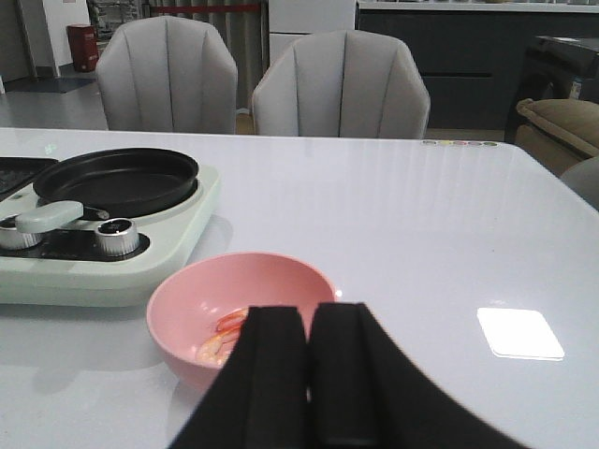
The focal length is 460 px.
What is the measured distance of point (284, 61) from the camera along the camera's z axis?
1.288 metres

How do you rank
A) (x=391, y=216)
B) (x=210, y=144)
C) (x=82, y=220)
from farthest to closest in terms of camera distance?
1. (x=210, y=144)
2. (x=391, y=216)
3. (x=82, y=220)

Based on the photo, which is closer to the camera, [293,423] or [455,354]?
[293,423]

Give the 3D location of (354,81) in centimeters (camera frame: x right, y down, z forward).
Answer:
(16.3, -37.5, 131.3)

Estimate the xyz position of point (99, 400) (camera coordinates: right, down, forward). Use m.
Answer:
(-0.137, 0.130, 0.323)

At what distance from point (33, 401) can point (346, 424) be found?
32.4cm

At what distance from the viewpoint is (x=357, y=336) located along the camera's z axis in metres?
0.099

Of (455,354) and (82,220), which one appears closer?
(455,354)

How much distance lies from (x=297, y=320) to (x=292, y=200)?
0.529 meters

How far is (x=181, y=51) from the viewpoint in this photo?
171.7 cm

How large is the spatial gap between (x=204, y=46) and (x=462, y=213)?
1.371 metres

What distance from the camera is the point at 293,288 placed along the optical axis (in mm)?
378

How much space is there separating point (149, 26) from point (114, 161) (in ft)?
4.377

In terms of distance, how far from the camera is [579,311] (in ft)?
1.370

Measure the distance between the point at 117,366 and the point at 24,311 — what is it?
0.120 m

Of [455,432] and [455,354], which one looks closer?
[455,432]

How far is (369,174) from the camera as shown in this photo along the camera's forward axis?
72.5 centimetres

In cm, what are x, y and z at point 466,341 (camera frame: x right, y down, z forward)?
(13.9, 10.5, 38.0)

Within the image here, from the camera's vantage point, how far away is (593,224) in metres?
0.576

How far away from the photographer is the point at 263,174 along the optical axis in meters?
0.719

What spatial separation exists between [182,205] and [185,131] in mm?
1417

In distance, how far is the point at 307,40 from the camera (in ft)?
4.299

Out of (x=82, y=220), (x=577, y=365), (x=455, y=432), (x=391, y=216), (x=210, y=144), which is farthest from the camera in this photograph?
(x=210, y=144)
